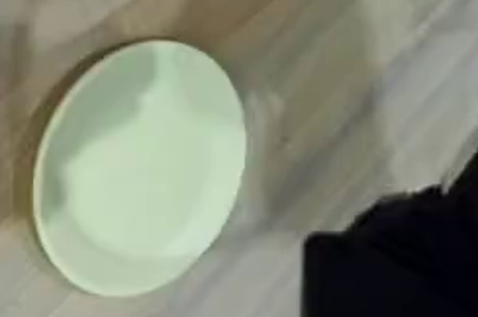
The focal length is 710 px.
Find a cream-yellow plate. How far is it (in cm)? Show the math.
Position in the image: (145, 137)
Endpoints: (79, 286), (197, 52)
Size in the image = √((197 - 79)² + (286 - 52)²) = 262 px
Real size ≈ 11.4 cm
Depth = focal length · real size / size in the image = 710 · 11.4 / 262 = 30.9 cm
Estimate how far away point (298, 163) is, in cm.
40.8
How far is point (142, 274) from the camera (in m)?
0.33
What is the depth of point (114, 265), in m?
0.32
